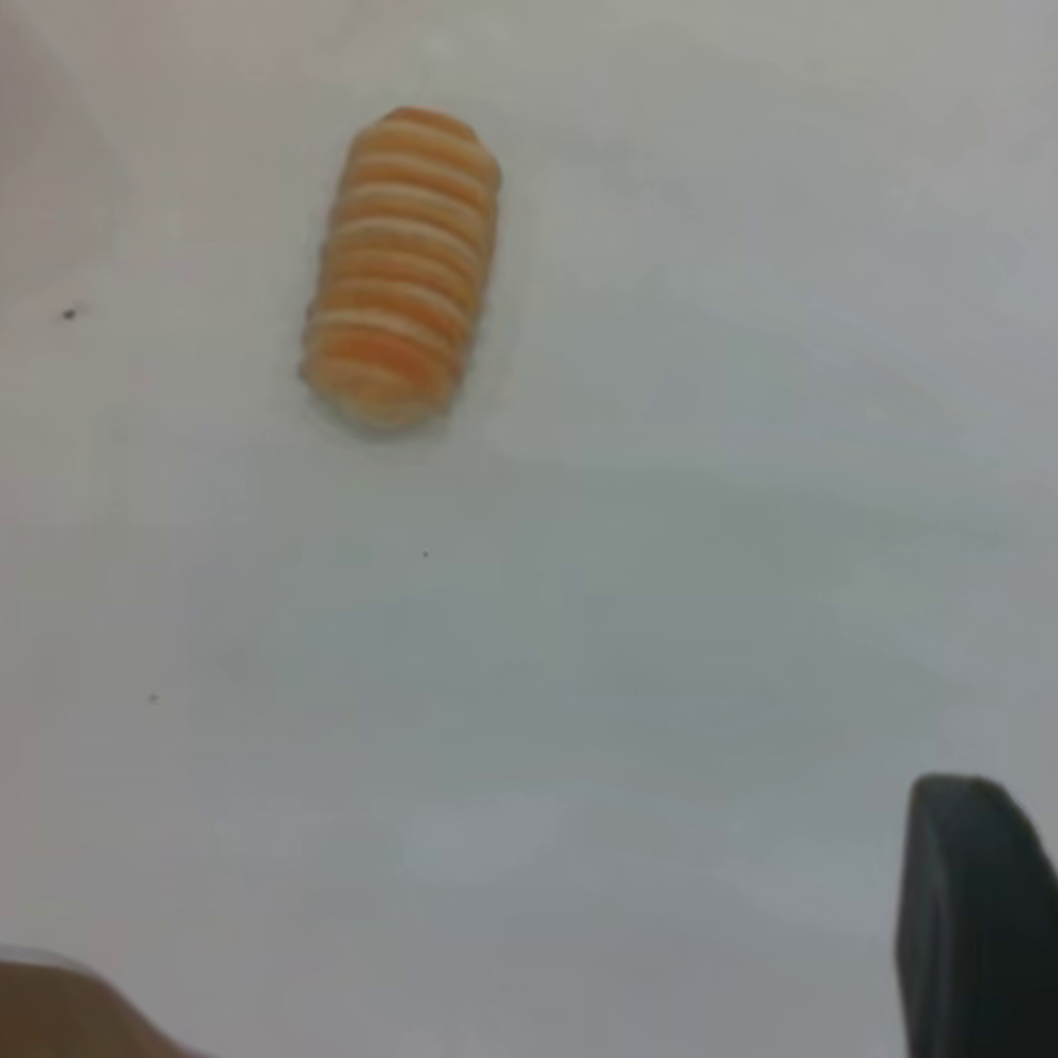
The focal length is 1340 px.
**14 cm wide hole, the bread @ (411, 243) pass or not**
Yes

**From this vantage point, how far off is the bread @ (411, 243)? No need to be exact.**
51 cm

